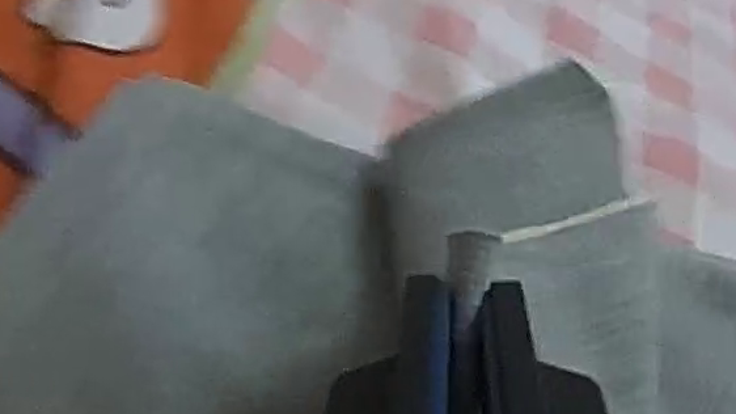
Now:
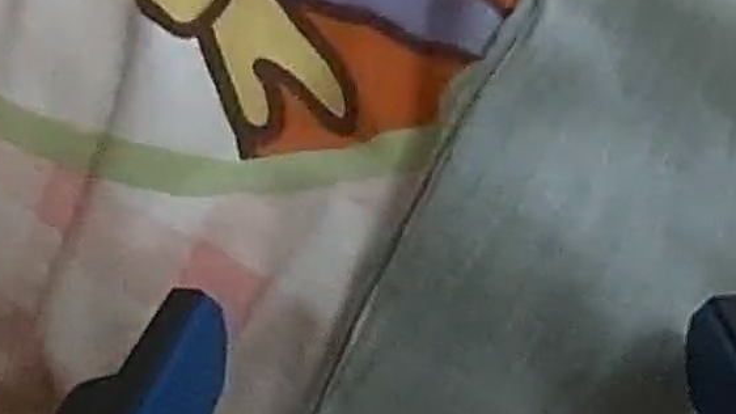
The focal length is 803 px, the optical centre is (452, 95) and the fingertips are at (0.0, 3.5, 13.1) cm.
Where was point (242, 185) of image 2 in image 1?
out of view
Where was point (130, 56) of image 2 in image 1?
out of view
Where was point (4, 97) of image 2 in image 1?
out of view
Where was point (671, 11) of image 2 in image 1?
[220, 151]
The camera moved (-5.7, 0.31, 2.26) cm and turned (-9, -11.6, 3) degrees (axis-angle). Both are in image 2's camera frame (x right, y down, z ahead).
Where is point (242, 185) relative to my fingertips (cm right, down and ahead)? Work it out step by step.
Same point in image 1: out of view, so can't triangulate
Depth by eye ≈ 13.9 cm
Right of the camera = (x − centre x) × depth ÷ focal length = (242 − 452) × 13.9 ÷ 803 = -3.6 cm
Down from the camera = (y − centre y) × depth ÷ focal length = (185 − 95) × 13.9 ÷ 803 = 1.6 cm
Offset = (right, down, depth) − fingertips = (-3.6, 1.6, 13.9) − (0.0, 3.5, 13.1) = (-3.6, -1.9, 0.8) cm
If I closed now, would that point be between the fingertips? maybe
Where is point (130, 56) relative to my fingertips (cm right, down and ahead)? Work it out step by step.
Same point in image 1: out of view, so can't triangulate
Depth by eye ≈ 14.4 cm
Right of the camera ≈ -6.1 cm
Down from the camera ≈ -0.7 cm
Offset = (right, down, depth) − fingertips = (-6.1, -0.7, 14.4) − (0.0, 3.5, 13.1) = (-6.1, -4.2, 1.3) cm
If I closed now, would that point be between the fingertips? no
